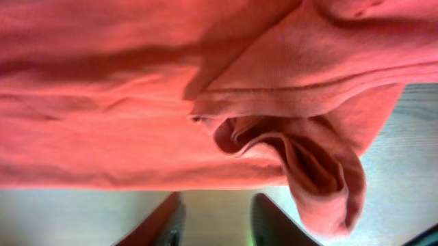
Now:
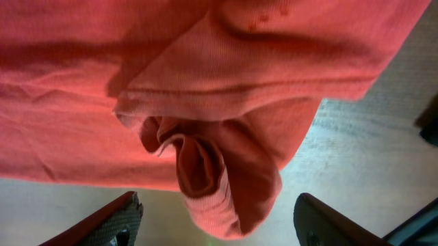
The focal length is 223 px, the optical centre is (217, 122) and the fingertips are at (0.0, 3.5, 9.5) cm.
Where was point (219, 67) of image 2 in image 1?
[321, 60]
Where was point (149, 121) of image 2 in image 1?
[225, 122]
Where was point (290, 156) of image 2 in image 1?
[368, 144]
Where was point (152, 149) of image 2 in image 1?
[230, 149]
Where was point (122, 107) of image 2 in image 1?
[204, 110]
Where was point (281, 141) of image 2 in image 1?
[359, 130]
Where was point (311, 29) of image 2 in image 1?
[418, 9]
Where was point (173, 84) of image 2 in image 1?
[266, 81]
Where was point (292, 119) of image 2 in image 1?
[374, 108]
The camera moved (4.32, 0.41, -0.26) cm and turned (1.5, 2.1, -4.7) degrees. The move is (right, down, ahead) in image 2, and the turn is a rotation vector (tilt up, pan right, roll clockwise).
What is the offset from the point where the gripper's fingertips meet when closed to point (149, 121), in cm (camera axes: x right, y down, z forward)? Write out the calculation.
Match in image 1: (225, 122)
Lens distortion: small
Corrected for the turn = (225, 122) rotated by (-1.5, -2.1, 4.7) degrees = (217, 128)
Shift in x = 217 − 149 = 68 px
Pixels from centre = 217 − 217 = 0 px
Depth = (focal length × move right − pixels from centre × move ahead) / shift = (223 × 4.32 − 0 × (-0.26)) / 68 = (963.36 − 0) / 68 = 963.36 / 68 = 14.2 cm
Right of the camera = (x − centre x) × depth / focal length = (149 − 217) × 14.2 / 223 = -4.3 cm
Down from the camera = (y − centre y) × depth / focal length = (121 − 122) × 14.2 / 223 = -0.1 cm
Offset = (right, down, depth) − fingertips = (-4.3, -0.1, 14.2) − (0.0, 3.5, 9.5) = (-4.3, -3.6, 4.7) cm
Between the fingers? no
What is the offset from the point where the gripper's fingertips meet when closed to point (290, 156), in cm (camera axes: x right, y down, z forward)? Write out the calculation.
Match in image 1: (368, 144)
Lens distortion: small
Corrected for the turn = (368, 144) rotated by (-1.5, -2.1, 4.7) degrees = (354, 161)
Shift in x = 354 − 290 = 64 px
Pixels from centre = 354 − 217 = 137 px
Depth = (focal length × move right − pixels from centre × move ahead) / shift = (223 × 4.32 − 137 × (-0.26)) / 64 = (963.36 − (-35.62)) / 64 = 998.98 / 64 = 15.6 cm
Right of the camera = (x − centre x) × depth / focal length = (290 − 217) × 15.6 / 223 = 5.1 cm
Down from the camera = (y − centre y) × depth / focal length = (156 − 122) × 15.6 / 223 = 2.4 cm
Offset = (right, down, depth) − fingertips = (5.1, 2.4, 15.6) − (0.0, 3.5, 9.5) = (5.1, -1.1, 6.1) cm
Between the fingers? no
